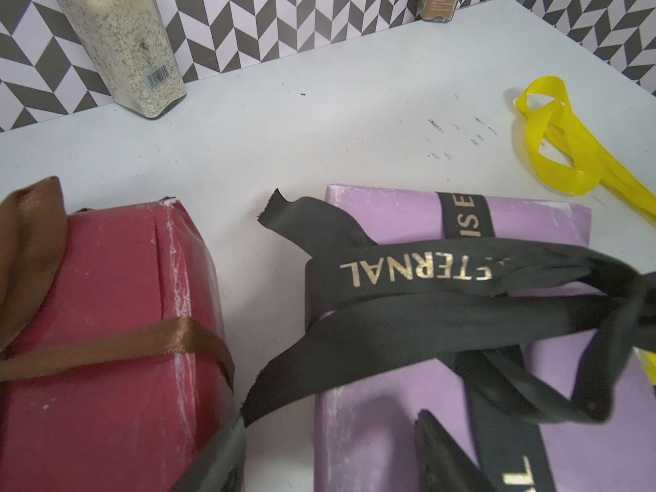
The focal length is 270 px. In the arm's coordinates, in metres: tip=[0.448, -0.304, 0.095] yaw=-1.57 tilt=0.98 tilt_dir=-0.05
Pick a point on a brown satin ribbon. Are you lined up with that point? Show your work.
Brown satin ribbon: pixel (12, 250)
Going straight down, the gripper lands at: (310, 414)
Gap right in the image ≈ -0.110 m
Gap up in the image ≈ 0.049 m
Image right, in the arm's axes = (cos(yaw), sin(yaw)) = (cos(-1.57), sin(-1.57)) = (0.001, -1.000)
Image up, in the arm's axes = (-sin(yaw), cos(yaw)) = (1.000, 0.001)
Move = gap right · image right + gap up · image up = -0.110 · (0.001, -1.000) + 0.049 · (1.000, 0.001) = (0.049, 0.110) m
Target = tip + move = (0.448, -0.304) + (0.049, 0.110) = (0.497, -0.194) m
Length of the move = √(0.049² + 0.110²) = 0.120 m
Lined up (within 0.02 m)? 0.120 ≥ 0.02, so no
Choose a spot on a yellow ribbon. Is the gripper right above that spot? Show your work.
Yellow ribbon: pixel (553, 121)
Going straight down, the gripper lands at: (310, 414)
Gap right in the image ≈ 0.268 m
Gap up in the image ≈ 0.266 m
Image right, in the arm's axes = (cos(yaw), sin(yaw)) = (cos(-1.57), sin(-1.57)) = (0.001, -1.000)
Image up, in the arm's axes = (-sin(yaw), cos(yaw)) = (1.000, 0.001)
Move = gap right · image right + gap up · image up = 0.268 · (0.001, -1.000) + 0.266 · (1.000, 0.001) = (0.266, -0.268) m
Target = tip + move = (0.448, -0.304) + (0.266, -0.268) = (0.714, -0.572) m
Length of the move = √(0.266² + (-0.268)²) = 0.378 m
Lined up (within 0.02 m)? 0.378 ≥ 0.02, so no
